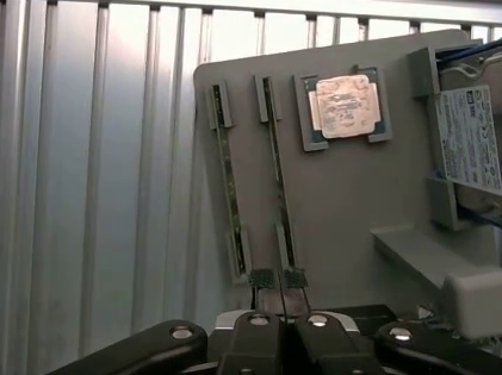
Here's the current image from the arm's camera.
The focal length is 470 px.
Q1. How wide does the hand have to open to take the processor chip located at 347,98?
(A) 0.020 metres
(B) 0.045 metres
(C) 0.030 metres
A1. B

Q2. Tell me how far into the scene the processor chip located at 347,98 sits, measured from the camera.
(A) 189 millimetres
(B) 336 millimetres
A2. B

